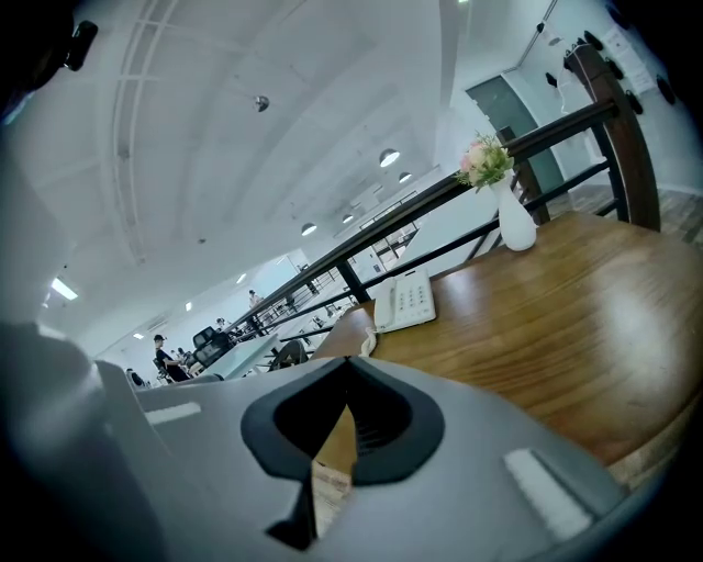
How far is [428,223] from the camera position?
6.986 ft

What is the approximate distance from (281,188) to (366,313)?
17.114 feet

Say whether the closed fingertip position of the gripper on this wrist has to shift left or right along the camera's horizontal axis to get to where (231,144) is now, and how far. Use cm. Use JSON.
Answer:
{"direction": "left", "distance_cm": 248.4}

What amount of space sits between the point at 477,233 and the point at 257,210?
5625mm

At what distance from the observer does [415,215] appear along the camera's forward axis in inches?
30.80

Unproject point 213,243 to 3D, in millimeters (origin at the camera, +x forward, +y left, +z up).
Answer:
(4014, 3901, 1012)

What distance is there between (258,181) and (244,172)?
524mm

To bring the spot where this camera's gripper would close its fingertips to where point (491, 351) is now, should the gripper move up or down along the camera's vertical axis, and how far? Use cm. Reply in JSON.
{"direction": "down", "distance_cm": 9.2}

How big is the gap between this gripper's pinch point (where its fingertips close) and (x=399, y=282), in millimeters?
580

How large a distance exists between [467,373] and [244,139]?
4666mm

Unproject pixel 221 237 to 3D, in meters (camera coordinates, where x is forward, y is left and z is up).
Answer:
(4.152, 3.738, 1.192)

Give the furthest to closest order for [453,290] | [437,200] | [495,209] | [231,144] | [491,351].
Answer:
[231,144] → [495,209] → [437,200] → [453,290] → [491,351]

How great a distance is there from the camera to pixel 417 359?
36.2 cm

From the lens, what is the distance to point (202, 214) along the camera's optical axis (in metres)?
3.378

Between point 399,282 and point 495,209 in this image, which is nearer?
point 399,282

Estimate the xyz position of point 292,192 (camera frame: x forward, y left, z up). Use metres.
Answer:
(4.974, 1.816, 2.808)

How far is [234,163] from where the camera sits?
296.8 cm

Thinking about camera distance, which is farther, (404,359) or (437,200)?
(437,200)

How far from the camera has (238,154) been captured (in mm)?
2854

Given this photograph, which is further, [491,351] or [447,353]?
[447,353]

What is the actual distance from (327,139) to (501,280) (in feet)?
16.645

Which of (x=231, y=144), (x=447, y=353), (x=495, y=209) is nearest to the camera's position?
(x=447, y=353)

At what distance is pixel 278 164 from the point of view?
146.86 inches

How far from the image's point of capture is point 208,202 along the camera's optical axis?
3293mm

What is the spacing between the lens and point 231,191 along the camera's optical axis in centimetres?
355.1

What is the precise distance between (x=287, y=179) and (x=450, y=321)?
541.9cm

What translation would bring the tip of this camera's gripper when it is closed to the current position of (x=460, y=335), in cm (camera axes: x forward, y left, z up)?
(23.3, -27.5, -8.4)
